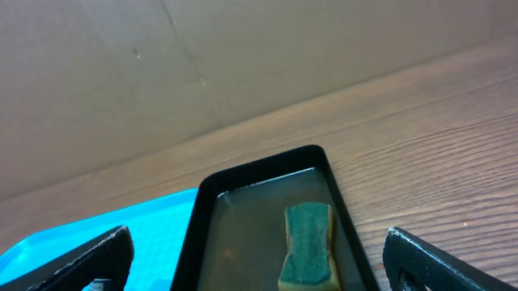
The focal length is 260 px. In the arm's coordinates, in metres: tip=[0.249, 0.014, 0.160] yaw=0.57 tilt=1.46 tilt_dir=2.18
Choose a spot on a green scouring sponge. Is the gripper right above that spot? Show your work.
Green scouring sponge: pixel (308, 273)
Spot straight below the gripper: below the picture
Offset right in the picture ≈ -0.004 m
Offset up in the picture ≈ 0.072 m
Picture right, in the arm's axes = (cos(yaw), sin(yaw)) = (cos(0.57), sin(0.57)) = (0.842, 0.540)
Picture up, in the arm's axes = (-sin(yaw), cos(yaw)) = (-0.540, 0.842)
Move = offset right · picture right + offset up · picture up = -0.004 · (0.842, 0.540) + 0.072 · (-0.540, 0.842) = (-0.042, 0.058) m
Target = tip + move = (0.249, 0.014) + (-0.042, 0.058) = (0.207, 0.072) m
Distance to move = √((-0.042)² + 0.058²) = 0.072 m
Lined up (within 0.02 m)? 0.072 ≥ 0.02, so no
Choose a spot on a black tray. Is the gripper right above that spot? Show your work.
Black tray: pixel (232, 255)
Spot straight below the gripper: below the picture
Offset right in the picture ≈ -0.094 m
Offset up in the picture ≈ 0.134 m
Picture right, in the arm's axes = (cos(yaw), sin(yaw)) = (cos(0.57), sin(0.57)) = (0.842, 0.540)
Picture up, in the arm's axes = (-sin(yaw), cos(yaw)) = (-0.540, 0.842)
Move = offset right · picture right + offset up · picture up = -0.094 · (0.842, 0.540) + 0.134 · (-0.540, 0.842) = (-0.152, 0.062) m
Target = tip + move = (0.249, 0.014) + (-0.152, 0.062) = (0.097, 0.076) m
Distance to move = √((-0.152)² + 0.062²) = 0.164 m
Lined up (within 0.02 m)? 0.164 ≥ 0.02, so no
